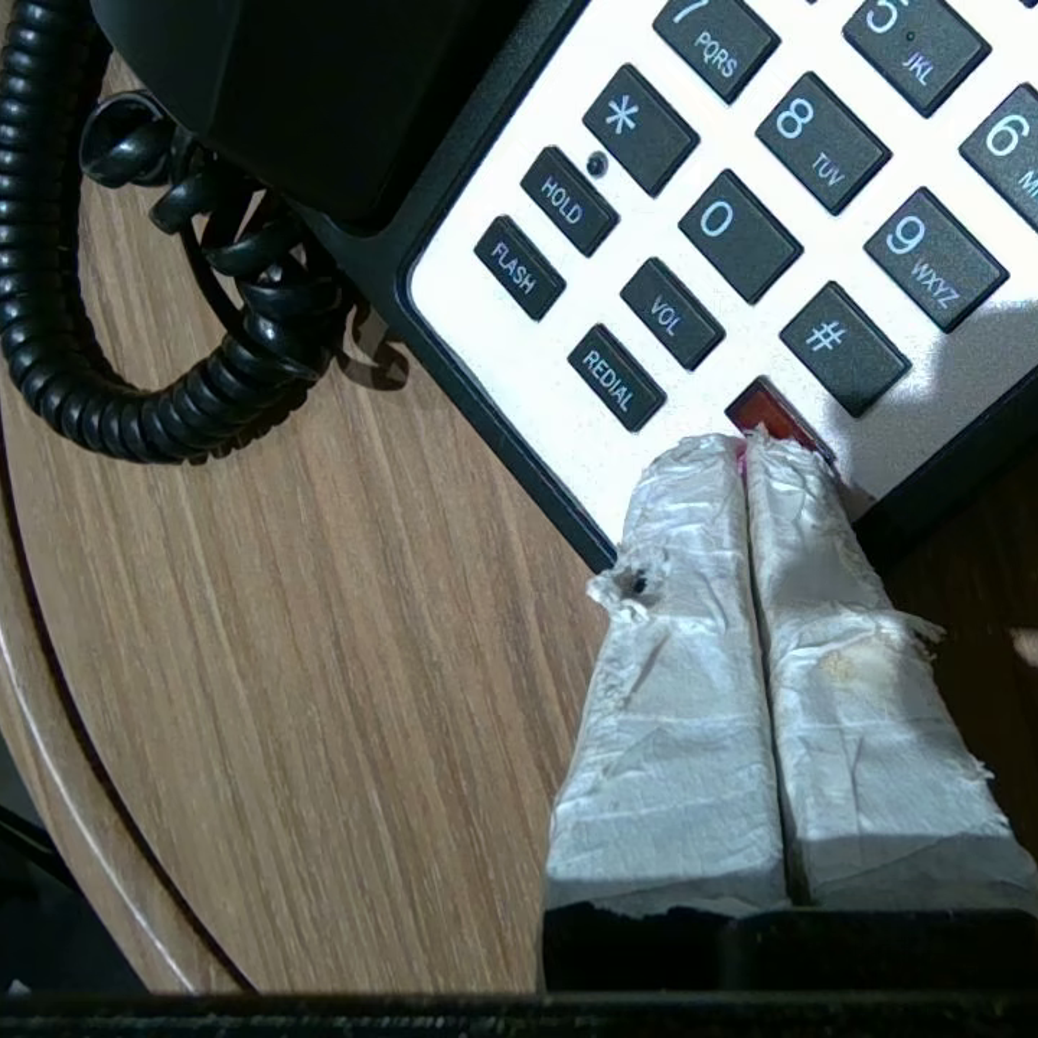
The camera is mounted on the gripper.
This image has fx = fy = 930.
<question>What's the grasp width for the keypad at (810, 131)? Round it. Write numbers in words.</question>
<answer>One centimetre.</answer>
